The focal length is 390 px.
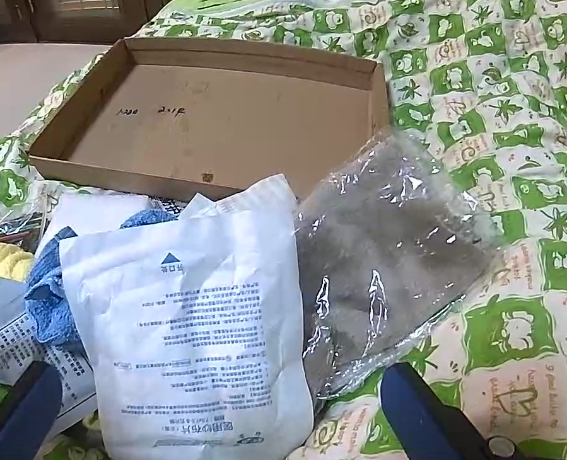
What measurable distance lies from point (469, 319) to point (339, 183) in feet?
0.320

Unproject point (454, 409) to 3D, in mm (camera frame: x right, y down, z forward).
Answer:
(44, 43, 80)

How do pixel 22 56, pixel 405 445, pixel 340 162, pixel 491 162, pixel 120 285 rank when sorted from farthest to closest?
pixel 22 56 → pixel 340 162 → pixel 491 162 → pixel 120 285 → pixel 405 445

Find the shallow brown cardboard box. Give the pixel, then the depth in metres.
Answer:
(226, 123), 0.348 metres

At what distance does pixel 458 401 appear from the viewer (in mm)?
140

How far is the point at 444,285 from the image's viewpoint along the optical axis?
7.31 inches

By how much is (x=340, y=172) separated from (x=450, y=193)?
0.061 metres

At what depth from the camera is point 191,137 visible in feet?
1.101

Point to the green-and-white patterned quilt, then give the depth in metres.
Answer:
(541,306), 0.147 metres

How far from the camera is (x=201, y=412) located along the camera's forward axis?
16.1 centimetres

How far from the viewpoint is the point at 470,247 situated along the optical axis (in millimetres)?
186

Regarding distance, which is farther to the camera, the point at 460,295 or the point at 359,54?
the point at 359,54

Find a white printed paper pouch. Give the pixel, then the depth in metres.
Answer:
(200, 344), 0.161 metres

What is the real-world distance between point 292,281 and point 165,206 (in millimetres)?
151

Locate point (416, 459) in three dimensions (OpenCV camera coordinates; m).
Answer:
(0.036, 0.057, 0.081)

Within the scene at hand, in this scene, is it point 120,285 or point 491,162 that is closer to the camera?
point 120,285

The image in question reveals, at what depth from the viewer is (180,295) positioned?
162 mm

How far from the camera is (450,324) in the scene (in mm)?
176

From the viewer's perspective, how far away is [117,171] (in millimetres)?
267

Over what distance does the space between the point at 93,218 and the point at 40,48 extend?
2058mm
